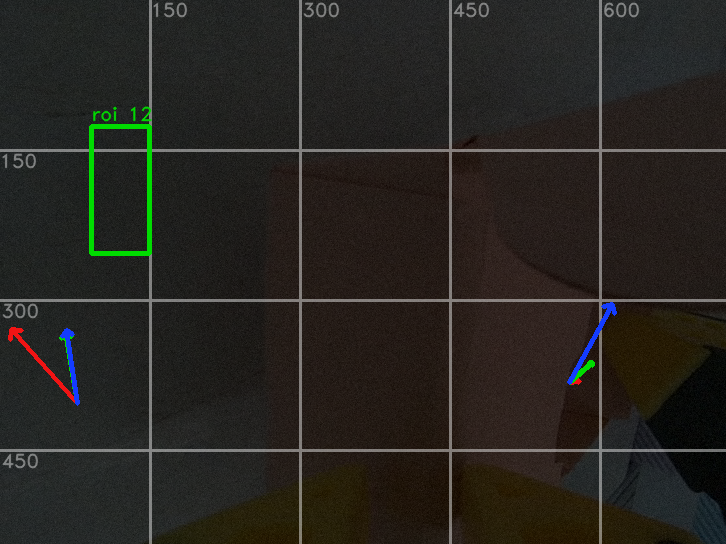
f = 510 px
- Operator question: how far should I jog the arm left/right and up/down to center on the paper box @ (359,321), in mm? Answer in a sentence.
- Move 10 millimetres left and 29 millimetres up to align with the paper box @ (359,321).
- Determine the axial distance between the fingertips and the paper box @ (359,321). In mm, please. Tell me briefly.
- Roughly 11 millimetres.
